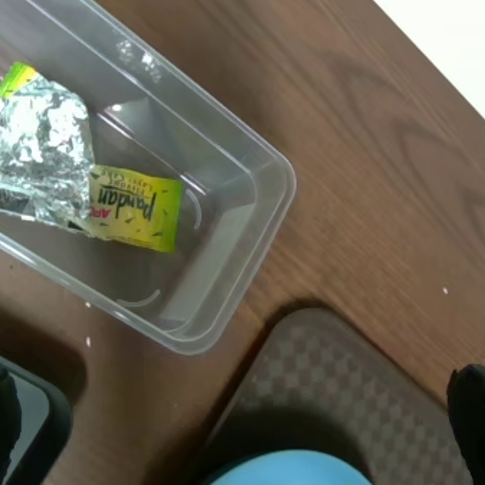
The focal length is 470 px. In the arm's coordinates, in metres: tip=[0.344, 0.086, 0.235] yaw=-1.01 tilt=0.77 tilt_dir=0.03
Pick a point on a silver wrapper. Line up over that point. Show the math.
Silver wrapper: pixel (41, 147)
Where the gripper would land: (68, 338)
Offset right in the picture ≈ -0.028 m
Offset up in the picture ≈ 0.120 m
Picture right, in the arm's axes = (cos(yaw), sin(yaw)) = (cos(-1.01), sin(-1.01)) = (0.532, -0.847)
Picture up, in the arm's axes = (-sin(yaw), cos(yaw)) = (0.847, 0.532)
Move = offset right * picture right + offset up * picture up = -0.028 * (0.532, -0.847) + 0.120 * (0.847, 0.532) = (0.087, 0.088) m
Target = tip + move = (0.344, 0.086) + (0.087, 0.088) = (0.431, 0.174) m
Distance to move = sqrt(0.087^2 + 0.088^2) = 0.124 m
Lined up to begin with (within 0.02 m)? 0.124 >= 0.02, so no
